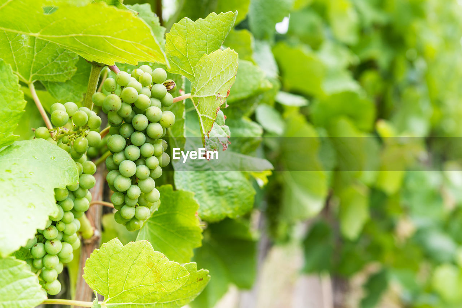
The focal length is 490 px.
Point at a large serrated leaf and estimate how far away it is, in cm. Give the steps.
Position in the image: (213, 85)
Edges: (203, 143), (223, 50)
Size in pixels = √((223 - 203)² + (143 - 50)²) = 95 px
Actual size ≈ 7.6 cm
Depth = focal length · actual size / size in pixels = 490 · 7.6 / 95 = 39.2 cm
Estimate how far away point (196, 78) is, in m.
0.401
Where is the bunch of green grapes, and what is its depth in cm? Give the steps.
Position in the image: (68, 197)
Edges: (49, 294), (82, 107)
Size in pixels = √((82 - 49)² + (294 - 107)²) = 190 px
Actual size ≈ 14.8 cm
Depth = focal length · actual size / size in pixels = 490 · 14.8 / 190 = 38.2 cm
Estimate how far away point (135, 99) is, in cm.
36.4
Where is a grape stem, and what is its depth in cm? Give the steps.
Position in the image: (39, 106)
Edges: (29, 83), (50, 128)
Size in pixels = √((50 - 29)² + (128 - 83)²) = 50 px
Actual size ≈ 4.3 cm
Depth = focal length · actual size / size in pixels = 490 · 4.3 / 50 = 42.1 cm
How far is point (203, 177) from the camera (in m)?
0.536
